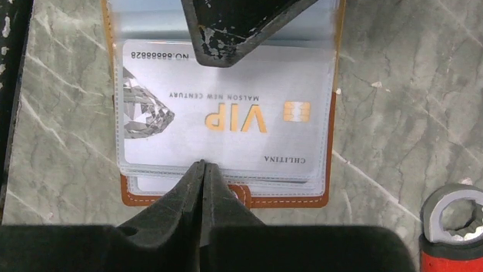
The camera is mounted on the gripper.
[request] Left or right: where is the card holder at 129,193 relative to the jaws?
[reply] left
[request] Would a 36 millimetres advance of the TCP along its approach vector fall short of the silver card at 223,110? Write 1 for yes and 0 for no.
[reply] 0
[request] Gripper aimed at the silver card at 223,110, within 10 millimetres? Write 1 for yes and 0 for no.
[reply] 0
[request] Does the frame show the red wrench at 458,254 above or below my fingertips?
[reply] below
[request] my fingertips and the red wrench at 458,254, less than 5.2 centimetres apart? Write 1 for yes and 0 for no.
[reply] 0
